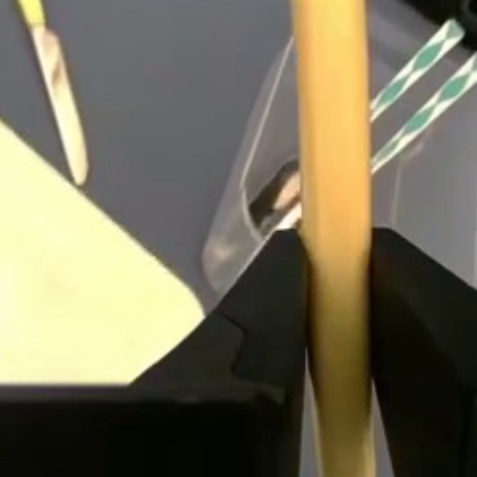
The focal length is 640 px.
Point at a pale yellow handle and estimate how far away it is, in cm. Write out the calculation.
Location: (322, 138)
Edges: (299, 163), (370, 157)
Size in the image = √((370 - 299)² + (163 - 157)²) = 71 px
True size ≈ 1.1 cm
Depth = focal length × true size / size in the image = 640 × 1.1 / 71 = 9.9 cm
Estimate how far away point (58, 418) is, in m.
0.035
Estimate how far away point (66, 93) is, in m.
0.380
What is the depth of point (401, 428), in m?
0.083
